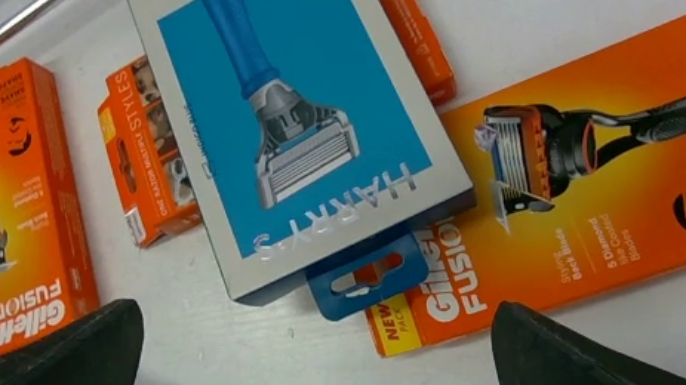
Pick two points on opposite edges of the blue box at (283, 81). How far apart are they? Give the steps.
True size ≈ 11.0 cm
Endpoints: (175, 134), (394, 29)
Size in the image = √((394 - 175)² + (134 - 29)²) = 243 px
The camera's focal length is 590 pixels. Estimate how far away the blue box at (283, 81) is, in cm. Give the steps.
Depth = focal length · true size / size in the image = 590 · 11.0 / 243 = 26.7 cm
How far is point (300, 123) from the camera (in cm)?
25.5
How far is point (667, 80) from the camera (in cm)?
24.3
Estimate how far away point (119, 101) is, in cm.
33.1
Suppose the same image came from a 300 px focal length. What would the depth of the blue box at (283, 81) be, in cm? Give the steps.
Depth = focal length · true size / size in the image = 300 · 11.0 / 243 = 13.6 cm
